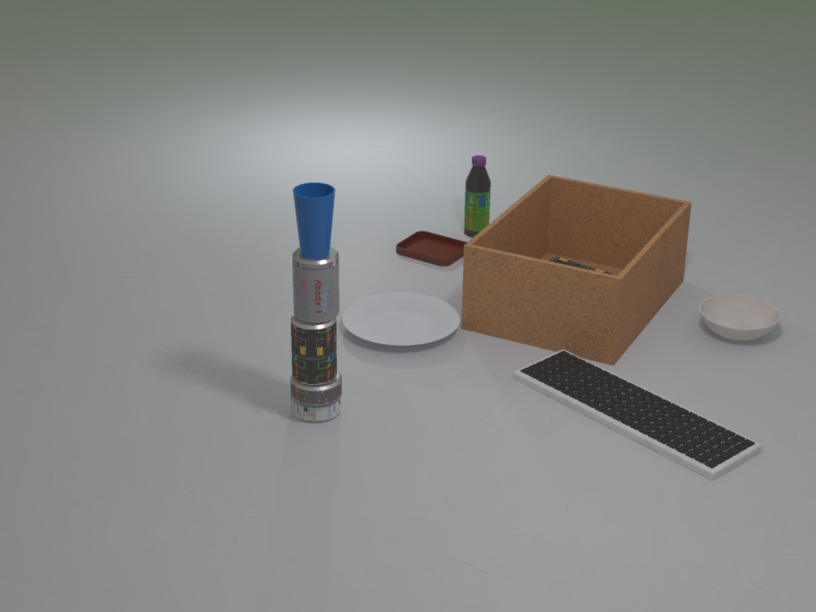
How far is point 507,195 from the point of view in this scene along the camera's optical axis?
3372 millimetres

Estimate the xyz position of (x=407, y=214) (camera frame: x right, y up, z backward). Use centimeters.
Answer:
(-0.1, 19.9, -326.6)

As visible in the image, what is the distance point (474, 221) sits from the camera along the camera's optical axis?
314.2cm

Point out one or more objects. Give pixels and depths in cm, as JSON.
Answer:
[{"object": "bowl", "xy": [739, 315], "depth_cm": 282.0}, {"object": "bottle", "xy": [476, 198], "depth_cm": 311.8}]

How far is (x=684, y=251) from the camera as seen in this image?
9.645 feet

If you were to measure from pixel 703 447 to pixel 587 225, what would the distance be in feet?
2.456

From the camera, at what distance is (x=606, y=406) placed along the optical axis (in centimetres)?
249.9

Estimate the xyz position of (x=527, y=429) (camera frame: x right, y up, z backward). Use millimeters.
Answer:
(196, -204, -2459)

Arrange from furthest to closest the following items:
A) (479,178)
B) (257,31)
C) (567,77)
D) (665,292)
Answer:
(257,31)
(567,77)
(479,178)
(665,292)

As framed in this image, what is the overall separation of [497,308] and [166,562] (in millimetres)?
866

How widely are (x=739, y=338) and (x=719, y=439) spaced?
14.45 inches

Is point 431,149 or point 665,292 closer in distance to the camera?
point 665,292

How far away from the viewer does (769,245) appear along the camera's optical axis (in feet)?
10.314

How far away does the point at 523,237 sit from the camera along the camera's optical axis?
294.3cm

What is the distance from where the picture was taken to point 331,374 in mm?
2443

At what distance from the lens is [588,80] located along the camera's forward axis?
4138mm

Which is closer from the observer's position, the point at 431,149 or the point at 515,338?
the point at 515,338

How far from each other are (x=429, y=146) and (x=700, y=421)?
139.5 cm
